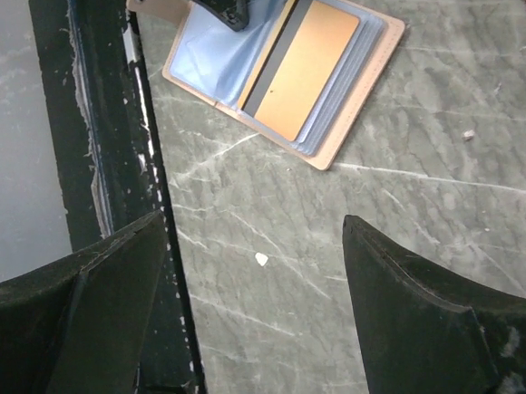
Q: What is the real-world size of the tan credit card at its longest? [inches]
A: 3.5 in
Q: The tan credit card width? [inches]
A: 2.0 in
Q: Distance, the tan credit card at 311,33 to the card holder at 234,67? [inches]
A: 2.4 in
